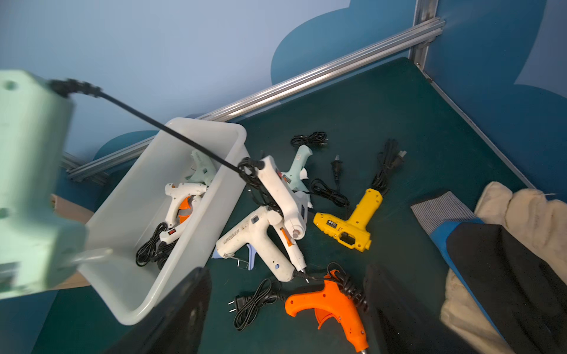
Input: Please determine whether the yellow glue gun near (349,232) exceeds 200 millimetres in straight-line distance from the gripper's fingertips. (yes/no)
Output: Yes
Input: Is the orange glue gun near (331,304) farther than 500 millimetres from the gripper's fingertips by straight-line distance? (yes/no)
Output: No
